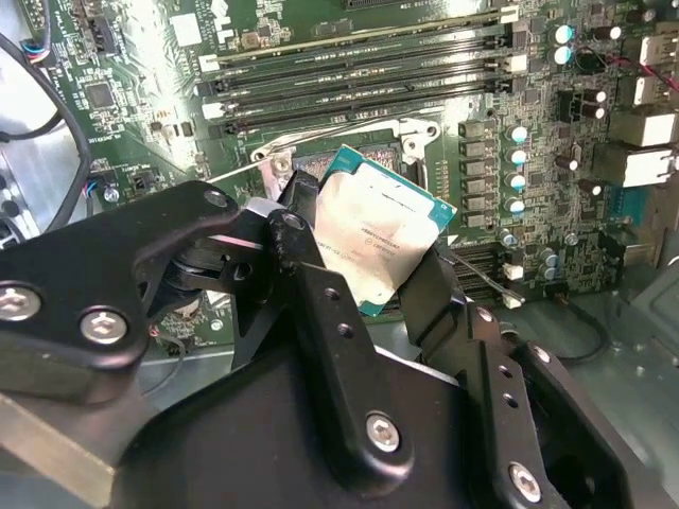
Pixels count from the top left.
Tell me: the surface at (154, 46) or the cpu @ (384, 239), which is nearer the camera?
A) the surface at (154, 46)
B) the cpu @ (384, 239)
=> B) the cpu @ (384, 239)
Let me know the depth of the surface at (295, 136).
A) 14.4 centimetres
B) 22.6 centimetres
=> B) 22.6 centimetres
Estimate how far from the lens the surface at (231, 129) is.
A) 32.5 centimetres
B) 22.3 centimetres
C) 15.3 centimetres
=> B) 22.3 centimetres
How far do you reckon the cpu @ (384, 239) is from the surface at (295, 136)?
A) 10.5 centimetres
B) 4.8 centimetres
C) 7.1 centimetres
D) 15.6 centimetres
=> A) 10.5 centimetres
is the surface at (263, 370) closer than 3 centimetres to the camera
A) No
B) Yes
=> A) No
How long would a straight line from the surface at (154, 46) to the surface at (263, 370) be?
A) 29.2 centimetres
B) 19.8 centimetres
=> B) 19.8 centimetres
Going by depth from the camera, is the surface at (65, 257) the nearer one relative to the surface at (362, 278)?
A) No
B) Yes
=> B) Yes
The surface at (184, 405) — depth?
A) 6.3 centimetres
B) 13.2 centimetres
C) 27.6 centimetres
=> A) 6.3 centimetres
